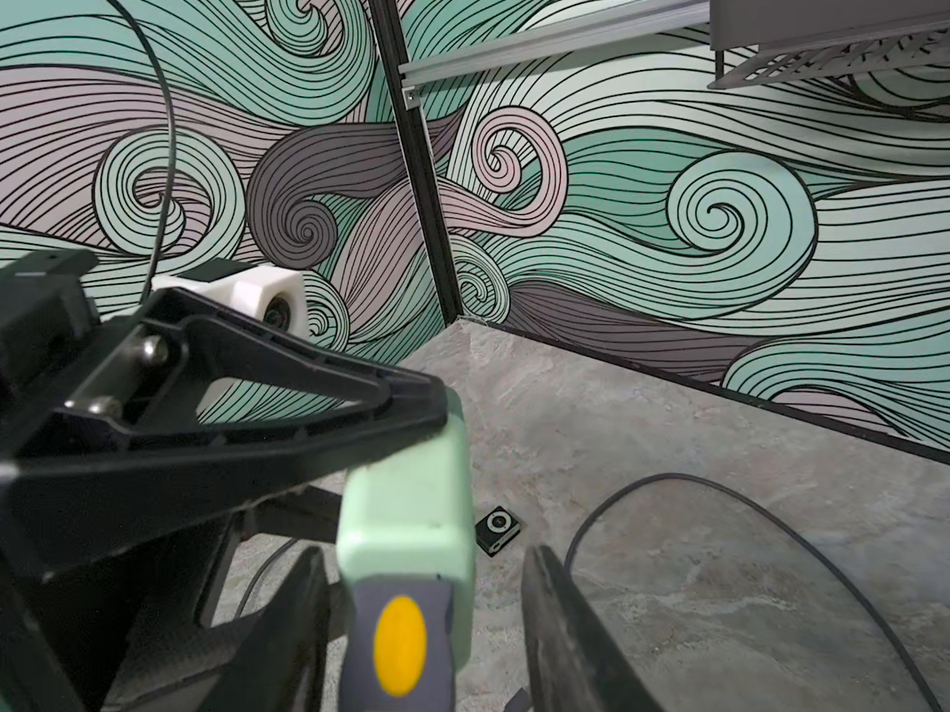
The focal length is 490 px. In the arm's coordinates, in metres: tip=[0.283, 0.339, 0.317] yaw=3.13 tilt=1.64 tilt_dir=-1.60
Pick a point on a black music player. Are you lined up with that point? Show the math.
Black music player: pixel (495, 528)
Spot straight below the gripper: (417, 574)
Gap right in the picture ≈ 0.011 m
Gap up in the picture ≈ 0.286 m
Picture right, in the arm's axes = (cos(yaw), sin(yaw)) = (cos(3.13), sin(3.13)) = (-1.000, 0.012)
Picture up, in the arm's axes = (-sin(yaw), cos(yaw)) = (-0.012, -1.000)
Move = gap right × picture right + gap up × picture up = 0.011 × (-1.000, 0.012) + 0.286 × (-0.012, -1.000) = (-0.014, -0.286) m
Goal = tip + move = (0.283, 0.339) + (-0.014, -0.286) = (0.269, 0.053) m
Distance to move = √((-0.014)² + (-0.286)²) = 0.286 m
Lined up (within 0.02 m)? 0.286 ≥ 0.02, so no
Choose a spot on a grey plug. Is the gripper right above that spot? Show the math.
Grey plug: pixel (404, 649)
Spot straight below the gripper: (417, 574)
Gap right in the picture ≈ 0.000 m
Gap up in the picture ≈ -0.020 m
Picture right, in the arm's axes = (cos(yaw), sin(yaw)) = (cos(3.13), sin(3.13)) = (-1.000, 0.012)
Picture up, in the arm's axes = (-sin(yaw), cos(yaw)) = (-0.012, -1.000)
Move = gap right × picture right + gap up × picture up = 0.000 × (-1.000, 0.012) + (-0.020) × (-0.012, -1.000) = (0.000, 0.020) m
Goal = tip + move = (0.283, 0.339) + (0.000, 0.020) = (0.283, 0.359) m
Distance to move = √(0.000² + 0.020²) = 0.02000 m
Lined up (within 0.02 m)? 0.02000 ≥ 0.02, so no
